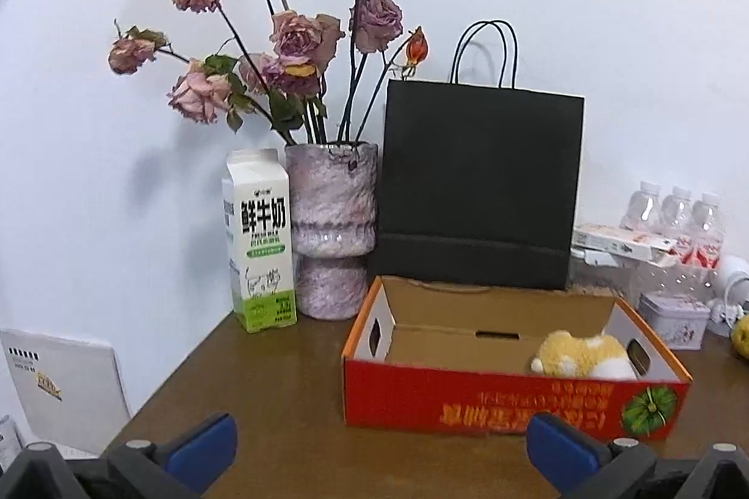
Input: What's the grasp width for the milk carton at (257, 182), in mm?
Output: Close to 81 millimeters.
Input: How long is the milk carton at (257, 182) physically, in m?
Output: 0.230 meters, roughly.
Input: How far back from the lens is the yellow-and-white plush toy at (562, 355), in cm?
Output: Around 44.9 centimeters.
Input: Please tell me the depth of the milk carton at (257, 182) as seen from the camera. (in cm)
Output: Roughly 52.0 centimeters from the viewpoint.
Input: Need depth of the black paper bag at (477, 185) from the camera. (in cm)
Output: Estimated at 53.9 centimeters.
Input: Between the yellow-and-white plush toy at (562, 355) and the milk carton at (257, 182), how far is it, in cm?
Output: About 40.0 centimeters apart.
